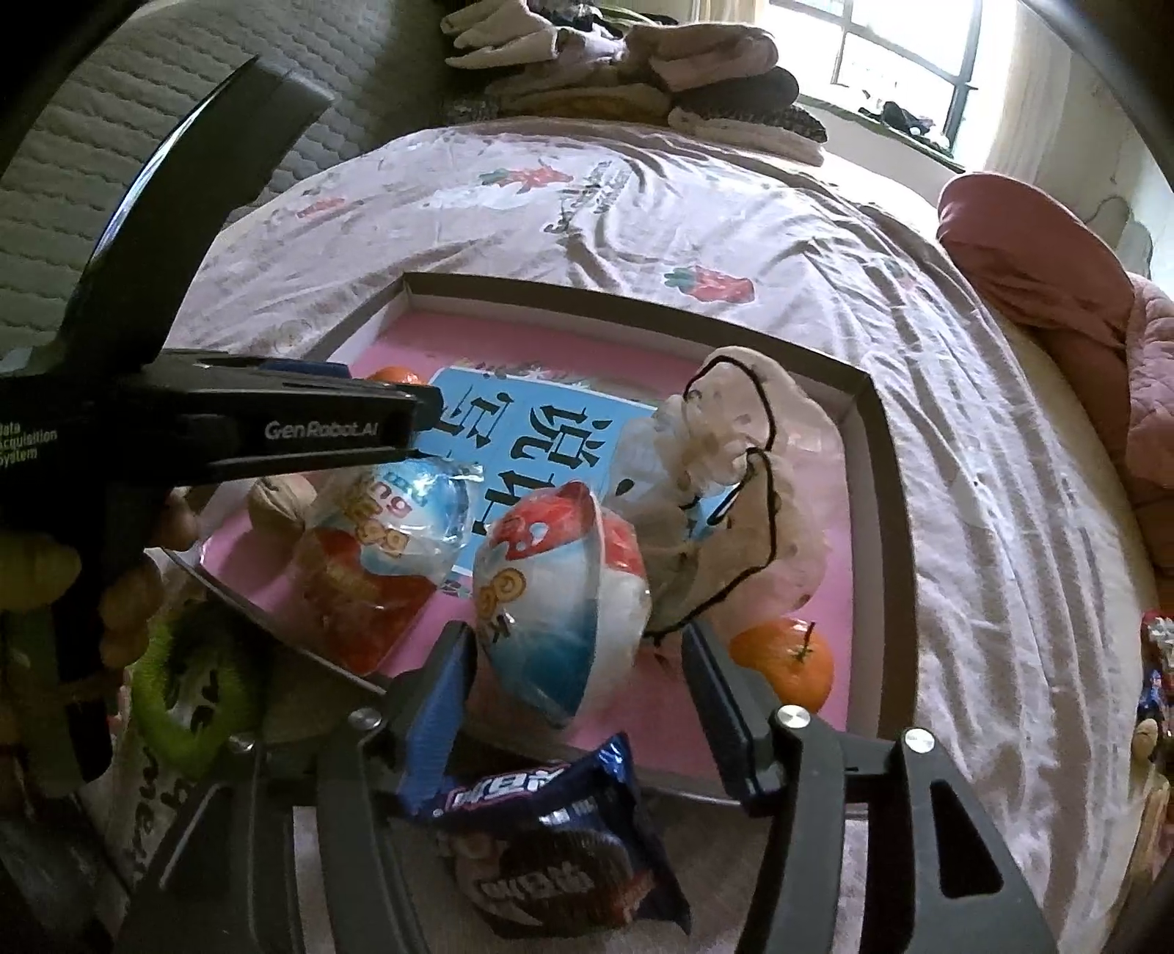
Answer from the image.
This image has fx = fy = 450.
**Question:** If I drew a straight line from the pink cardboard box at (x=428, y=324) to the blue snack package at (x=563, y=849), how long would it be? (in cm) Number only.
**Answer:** 28.0

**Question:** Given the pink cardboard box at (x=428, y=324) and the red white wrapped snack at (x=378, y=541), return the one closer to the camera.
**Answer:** red white wrapped snack

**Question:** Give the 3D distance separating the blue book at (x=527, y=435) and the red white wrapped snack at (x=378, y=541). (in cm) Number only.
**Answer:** 10.2

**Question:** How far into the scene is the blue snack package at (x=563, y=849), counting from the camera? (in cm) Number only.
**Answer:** 8.0

